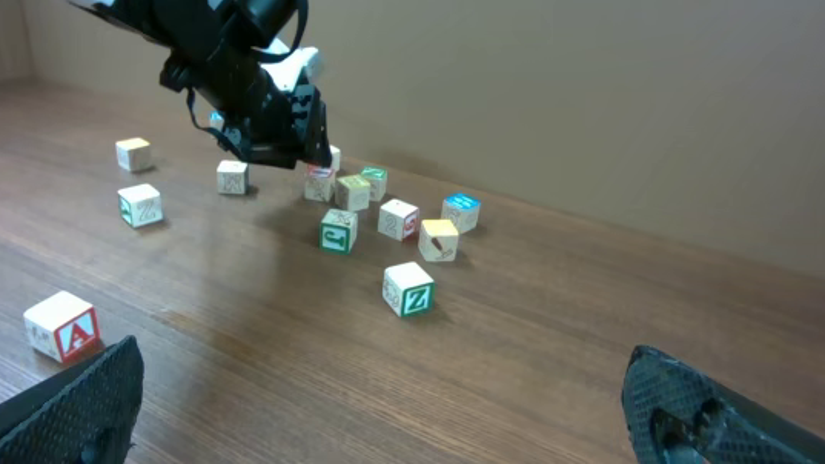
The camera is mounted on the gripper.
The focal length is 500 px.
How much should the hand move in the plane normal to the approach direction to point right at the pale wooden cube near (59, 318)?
21.1 centimeters to the left, 14.0 centimeters down
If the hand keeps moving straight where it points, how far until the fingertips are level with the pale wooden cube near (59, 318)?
18.2 centimeters
